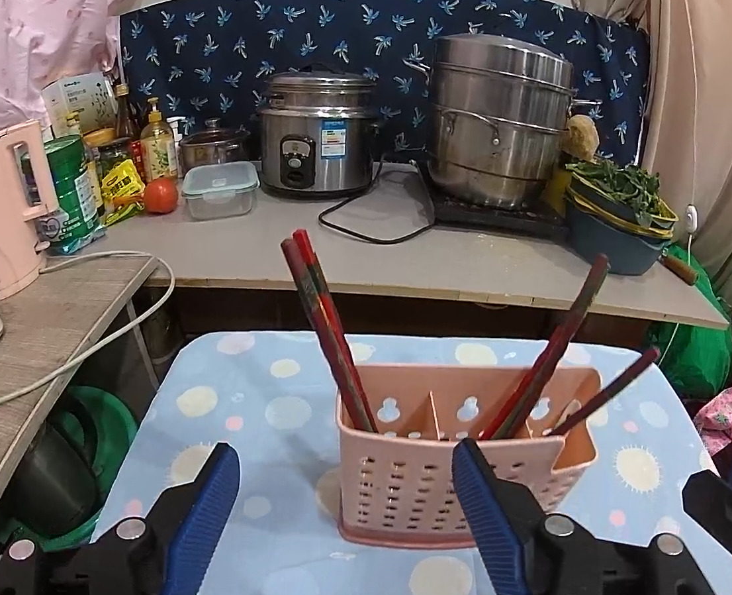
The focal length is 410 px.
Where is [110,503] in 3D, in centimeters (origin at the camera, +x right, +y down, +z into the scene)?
(-23.7, 18.7, 28.7)

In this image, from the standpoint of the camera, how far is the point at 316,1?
801 millimetres

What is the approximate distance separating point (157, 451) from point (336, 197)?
61.6 cm

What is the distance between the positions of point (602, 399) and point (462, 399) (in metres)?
0.106

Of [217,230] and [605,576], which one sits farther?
[217,230]

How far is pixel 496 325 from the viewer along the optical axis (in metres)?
0.672

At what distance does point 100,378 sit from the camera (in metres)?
0.619

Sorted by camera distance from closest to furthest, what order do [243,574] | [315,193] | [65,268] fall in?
[243,574] < [65,268] < [315,193]

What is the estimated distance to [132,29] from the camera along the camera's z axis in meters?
0.804

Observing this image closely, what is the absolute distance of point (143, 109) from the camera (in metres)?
0.941

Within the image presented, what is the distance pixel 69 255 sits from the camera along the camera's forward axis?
59.7 cm

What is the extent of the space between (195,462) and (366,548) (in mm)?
180

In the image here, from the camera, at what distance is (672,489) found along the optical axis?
0.311 metres

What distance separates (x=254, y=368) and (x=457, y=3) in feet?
3.120

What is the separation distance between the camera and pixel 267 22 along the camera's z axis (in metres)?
0.832

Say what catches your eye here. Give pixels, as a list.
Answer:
- pink caddy (443, 481)

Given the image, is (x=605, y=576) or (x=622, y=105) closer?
(x=605, y=576)

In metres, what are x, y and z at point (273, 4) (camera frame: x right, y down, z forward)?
(-0.214, -0.737, 0.802)
